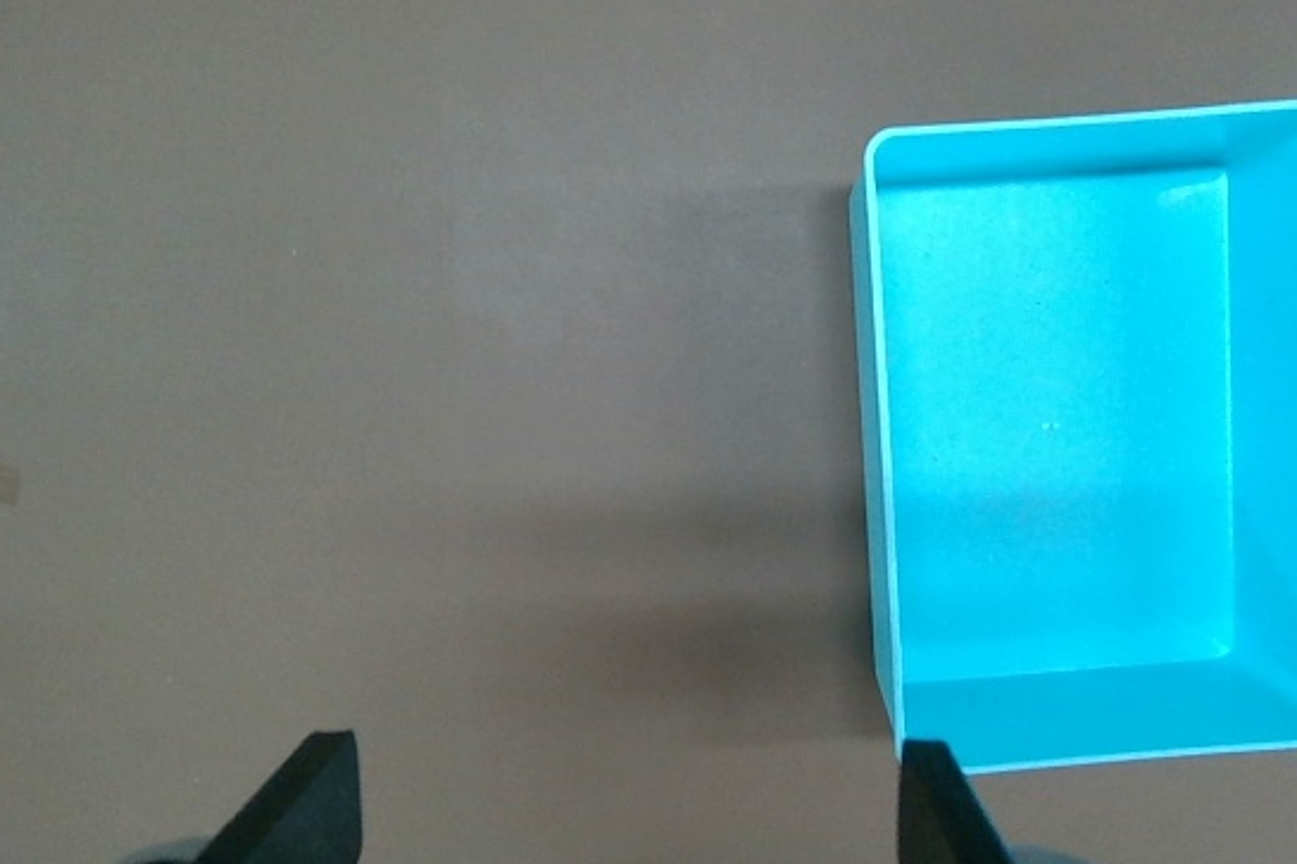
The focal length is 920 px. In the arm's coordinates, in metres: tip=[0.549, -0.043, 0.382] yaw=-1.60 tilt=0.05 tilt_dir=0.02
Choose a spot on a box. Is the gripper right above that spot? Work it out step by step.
Box: pixel (1053, 446)
Spot straight below the gripper: (676, 486)
Error right in the picture ≈ 0.223 m
Error up in the picture ≈ 0.021 m
Picture right, in the arm's axes = (cos(yaw), sin(yaw)) = (cos(-1.60), sin(-1.60)) = (-0.029, -1.000)
Picture up, in the arm's axes = (-sin(yaw), cos(yaw)) = (1.000, -0.029)
Move = error right × picture right + error up × picture up = 0.223 × (-0.029, -1.000) + 0.021 × (1.000, -0.029) = (0.015, -0.224) m
Goal = tip + move = (0.549, -0.043) + (0.015, -0.224) = (0.564, -0.267) m
Length of the move = √(0.015² + (-0.224)²) = 0.225 m
Lined up (within 0.02 m)? 0.225 ≥ 0.02, so no
